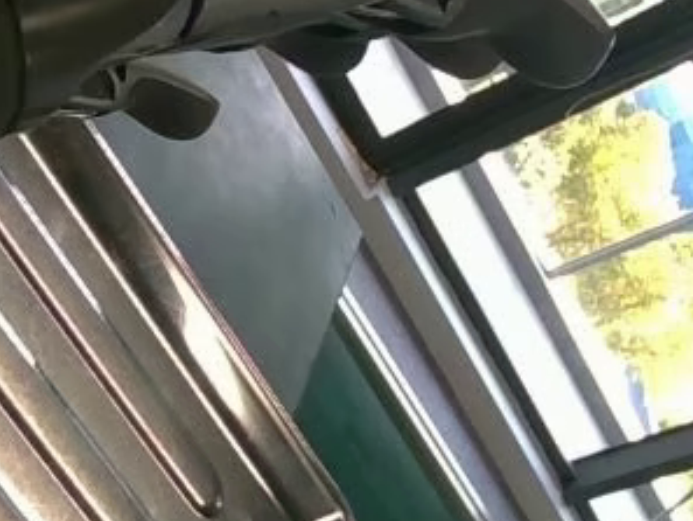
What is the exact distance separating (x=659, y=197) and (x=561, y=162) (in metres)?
0.27

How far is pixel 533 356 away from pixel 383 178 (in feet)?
2.25

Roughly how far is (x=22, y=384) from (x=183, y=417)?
89 mm

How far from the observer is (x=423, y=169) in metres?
2.81

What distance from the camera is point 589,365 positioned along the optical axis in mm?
2940

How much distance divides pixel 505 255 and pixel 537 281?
0.12m

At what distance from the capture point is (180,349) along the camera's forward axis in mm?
393

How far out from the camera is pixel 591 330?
2949mm

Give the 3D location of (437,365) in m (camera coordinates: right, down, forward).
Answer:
(0.236, 0.280, 2.722)

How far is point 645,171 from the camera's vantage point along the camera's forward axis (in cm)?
277.1

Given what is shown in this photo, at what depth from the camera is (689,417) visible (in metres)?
2.87

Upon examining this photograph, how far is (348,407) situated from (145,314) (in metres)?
0.43

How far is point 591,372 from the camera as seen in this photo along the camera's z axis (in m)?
2.95

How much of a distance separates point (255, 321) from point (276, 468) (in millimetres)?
186

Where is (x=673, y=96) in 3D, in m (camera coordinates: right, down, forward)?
(0.830, -0.418, 2.664)

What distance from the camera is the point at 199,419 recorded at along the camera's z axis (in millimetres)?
391

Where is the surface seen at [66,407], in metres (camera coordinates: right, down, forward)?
(-0.092, 0.048, 0.323)

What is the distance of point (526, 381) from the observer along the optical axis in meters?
3.00
